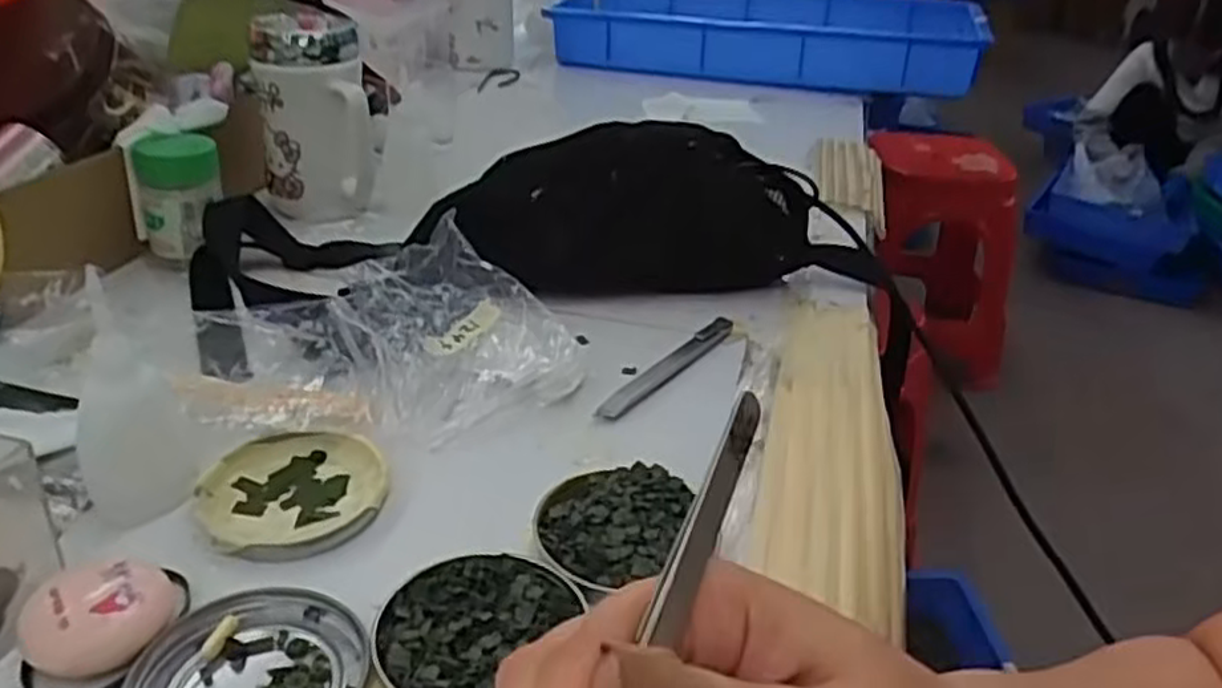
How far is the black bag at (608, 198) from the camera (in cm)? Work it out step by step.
Opposite edges: (416, 224), (811, 208)
Real size: about 26.9 cm
Size in pixels = sqrt((811 - 416)^2 + (224 - 208)^2) = 395 px
Focal length: about 900 px
Depth = focal length * real size / size in pixels = 900 * 26.9 / 395 = 61.3 cm
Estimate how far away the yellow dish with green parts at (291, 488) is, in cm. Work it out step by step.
Opposite edges: (194, 495), (387, 495)
Real size: about 8.6 cm
Size in pixels = 387 - 194 = 193 px
Depth = focal length * real size / size in pixels = 900 * 8.6 / 193 = 40.1 cm
